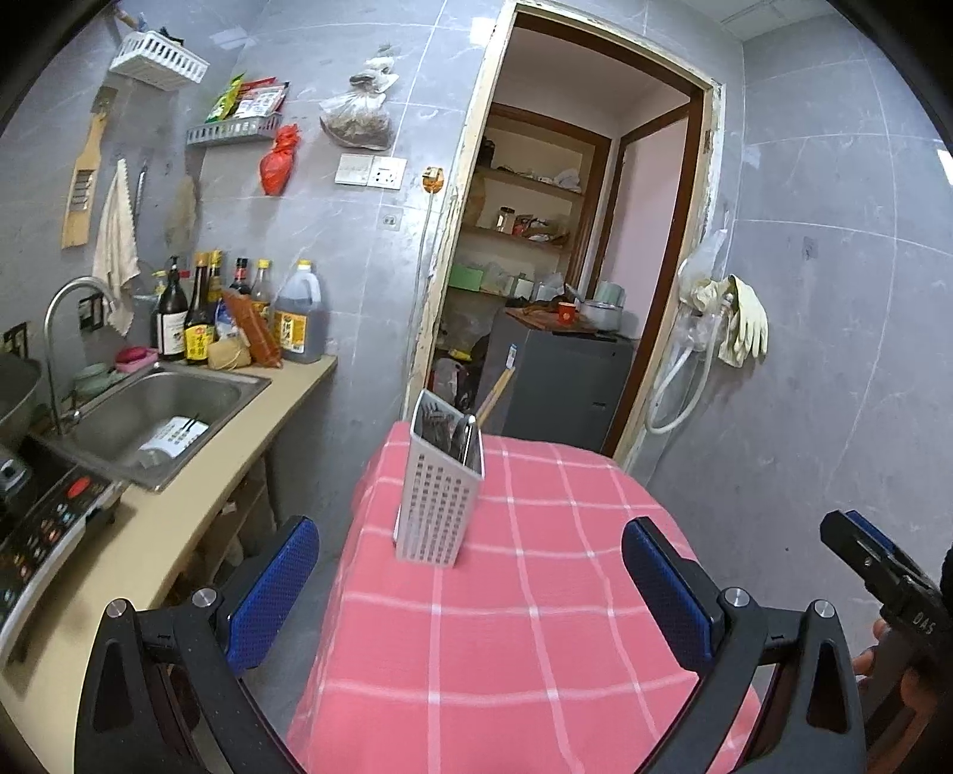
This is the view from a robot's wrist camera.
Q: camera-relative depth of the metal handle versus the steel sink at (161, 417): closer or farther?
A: closer
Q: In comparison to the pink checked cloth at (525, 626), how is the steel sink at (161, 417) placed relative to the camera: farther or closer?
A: farther
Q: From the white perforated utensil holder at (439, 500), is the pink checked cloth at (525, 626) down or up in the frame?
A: down
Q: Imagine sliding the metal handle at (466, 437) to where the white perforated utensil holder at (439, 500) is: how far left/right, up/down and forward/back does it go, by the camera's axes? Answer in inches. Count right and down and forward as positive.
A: -1.0, 2.3, -2.8
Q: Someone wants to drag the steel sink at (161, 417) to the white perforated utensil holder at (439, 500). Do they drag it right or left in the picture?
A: right
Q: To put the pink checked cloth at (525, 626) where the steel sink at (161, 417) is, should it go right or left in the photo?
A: left
